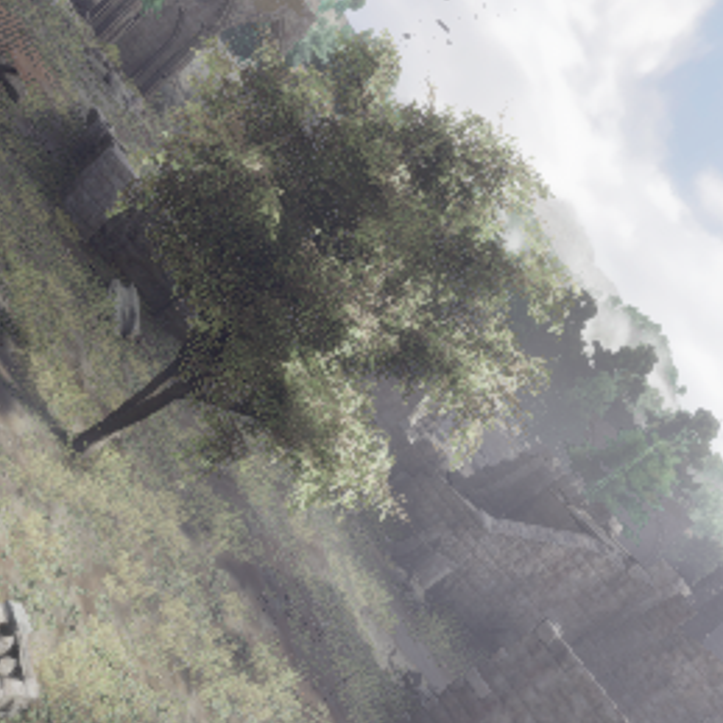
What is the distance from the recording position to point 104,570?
51.3 feet

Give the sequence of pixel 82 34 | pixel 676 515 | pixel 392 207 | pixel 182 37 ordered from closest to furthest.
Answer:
pixel 392 207 < pixel 82 34 < pixel 182 37 < pixel 676 515

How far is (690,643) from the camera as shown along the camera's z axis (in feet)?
135

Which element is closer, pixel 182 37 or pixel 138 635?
pixel 138 635

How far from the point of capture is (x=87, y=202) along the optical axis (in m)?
25.9

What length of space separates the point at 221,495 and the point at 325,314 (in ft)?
29.8

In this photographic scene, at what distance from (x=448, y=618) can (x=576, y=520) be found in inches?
317

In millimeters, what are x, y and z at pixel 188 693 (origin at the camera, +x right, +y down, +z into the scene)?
(-3173, 6029, 15539)

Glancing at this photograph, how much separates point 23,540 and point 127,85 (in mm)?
35848

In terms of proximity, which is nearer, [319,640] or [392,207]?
[392,207]

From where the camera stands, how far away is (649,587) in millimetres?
41425

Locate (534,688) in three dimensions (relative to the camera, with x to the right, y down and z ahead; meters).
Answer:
(3.99, 7.99, 22.48)

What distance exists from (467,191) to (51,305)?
34.7 ft

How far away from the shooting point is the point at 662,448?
54090 millimetres

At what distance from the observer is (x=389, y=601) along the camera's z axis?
32832 mm

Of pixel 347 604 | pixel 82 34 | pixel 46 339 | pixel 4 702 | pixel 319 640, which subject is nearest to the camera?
pixel 4 702

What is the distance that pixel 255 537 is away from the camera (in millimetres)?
22439

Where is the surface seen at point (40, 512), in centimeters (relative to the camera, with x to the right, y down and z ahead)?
(-562, 264, 1468)

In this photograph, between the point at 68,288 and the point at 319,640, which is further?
the point at 68,288

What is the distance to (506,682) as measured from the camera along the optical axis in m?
22.7

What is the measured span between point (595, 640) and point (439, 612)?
27.0ft

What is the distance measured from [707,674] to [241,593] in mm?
27947

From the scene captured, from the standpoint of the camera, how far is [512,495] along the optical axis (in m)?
49.3
